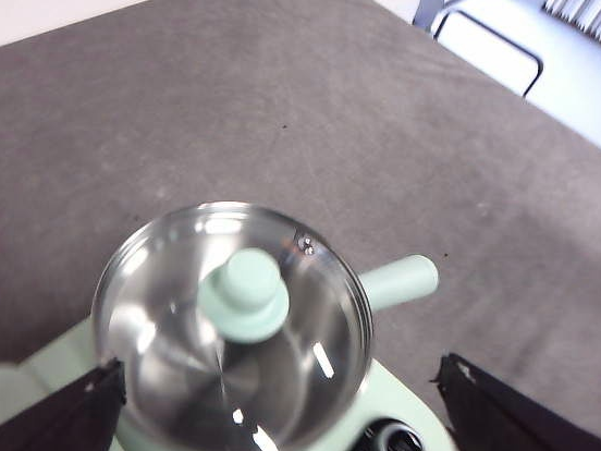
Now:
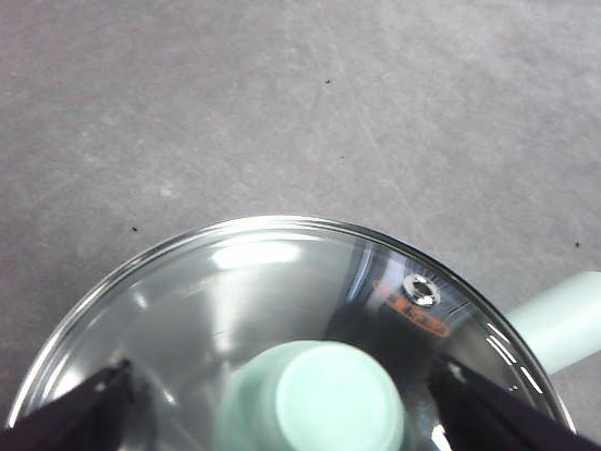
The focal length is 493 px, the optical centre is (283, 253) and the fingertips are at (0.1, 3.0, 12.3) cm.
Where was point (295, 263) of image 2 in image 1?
[244, 232]
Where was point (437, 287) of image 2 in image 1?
[316, 246]
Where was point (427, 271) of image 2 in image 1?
[312, 238]
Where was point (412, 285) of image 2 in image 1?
[303, 244]
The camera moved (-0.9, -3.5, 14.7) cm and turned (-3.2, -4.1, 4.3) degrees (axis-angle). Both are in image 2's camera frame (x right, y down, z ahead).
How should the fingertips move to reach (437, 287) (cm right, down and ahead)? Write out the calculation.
Same point in image 1: (316, 246)
Lens distortion: small
Corrected for the turn = (316, 246) rotated by (3.2, 4.1, -4.3) degrees = (350, 214)
Shift in x = 350 − 437 = -87 px
Pixels from centre = 350 − 283 = 67 px
Depth = (focal length × move right − pixels from centre × move ahead) ÷ shift = (493 × (-0.9) − 67 × 14.7) ÷ (-87) = (-443.7 − 984.9) ÷ (-87) = -1428.6 ÷ (-87) = 16.4 cm
Right of the camera = (x − centre x) × depth ÷ focal length = (437 − 283) × 16.4 ÷ 493 = 5.1 cm
Down from the camera = (y − centre y) × depth ÷ focal length = (287 − 253) × 16.4 ÷ 493 = 1.1 cm
From the fingertips = (right, down, depth) − fingertips = (5.1, 1.1, 16.4) − (0.1, 3.0, 12.3) = (5.0, -1.9, 4.1) cm
Is that point where the fingertips would close? no
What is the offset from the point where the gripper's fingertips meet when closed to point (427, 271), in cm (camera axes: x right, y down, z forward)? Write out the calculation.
Same point in image 1: (312, 238)
Lens distortion: small
Corrected for the turn = (312, 238) rotated by (3.2, 4.1, -4.3) degrees = (345, 207)
Shift in x = 345 − 427 = -82 px
Pixels from centre = 345 − 283 = 62 px
Depth = (focal length × move right − pixels from centre × move ahead) ÷ shift = (493 × (-0.9) − 62 × 14.7) ÷ (-82) = (-443.7 − 911.4) ÷ (-82) = -1355.1 ÷ (-82) = 16.5 cm
Right of the camera = (x − centre x) × depth ÷ focal length = (427 − 283) × 16.5 ÷ 493 = 4.8 cm
Down from the camera = (y − centre y) × depth ÷ focal length = (271 − 253) × 16.5 ÷ 493 = 0.6 cm
From the fingertips = (right, down, depth) − fingertips = (4.8, 0.6, 16.5) − (0.1, 3.0, 12.3) = (4.7, -2.4, 4.2) cm
Is that point where the fingertips would close? no
